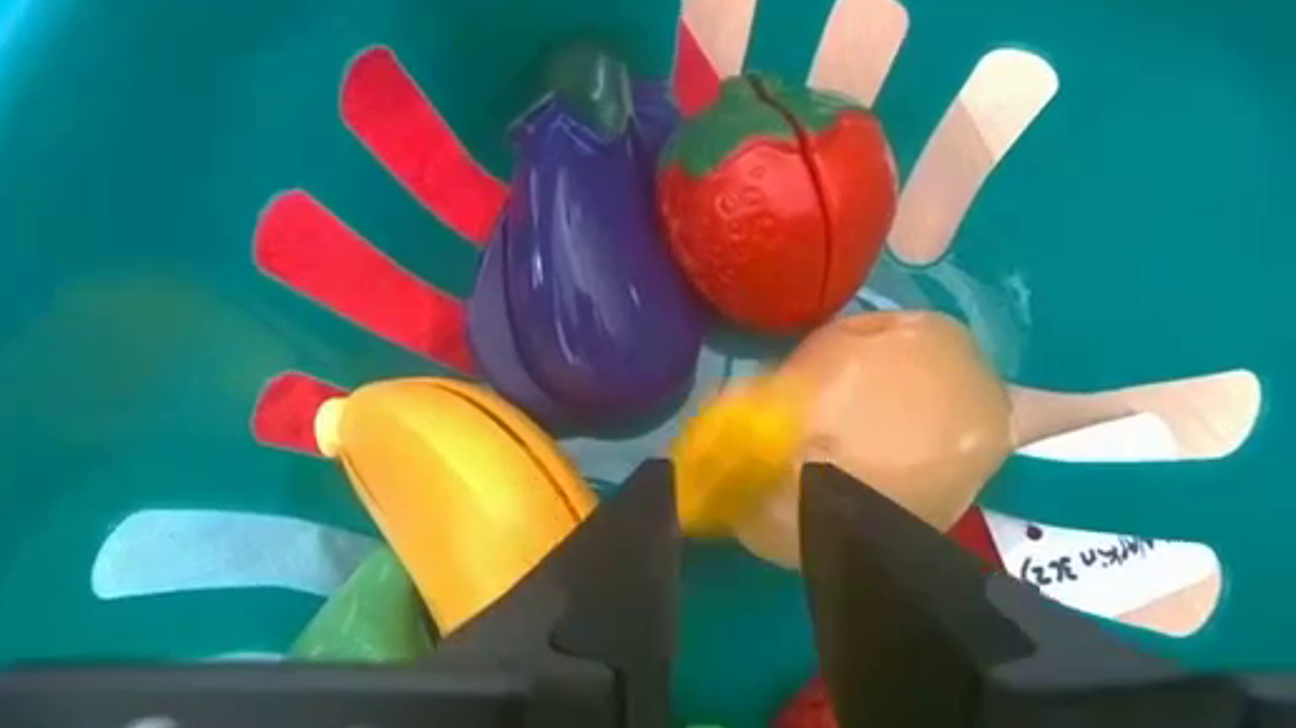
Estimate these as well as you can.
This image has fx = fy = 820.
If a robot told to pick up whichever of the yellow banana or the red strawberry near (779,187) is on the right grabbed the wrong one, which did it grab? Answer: the yellow banana
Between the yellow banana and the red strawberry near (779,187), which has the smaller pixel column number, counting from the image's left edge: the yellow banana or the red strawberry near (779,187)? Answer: the yellow banana
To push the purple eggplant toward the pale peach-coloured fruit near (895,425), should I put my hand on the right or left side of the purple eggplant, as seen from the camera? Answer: left
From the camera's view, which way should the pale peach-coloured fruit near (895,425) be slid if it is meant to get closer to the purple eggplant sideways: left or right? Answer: left
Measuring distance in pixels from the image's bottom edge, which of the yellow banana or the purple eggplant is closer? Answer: the yellow banana
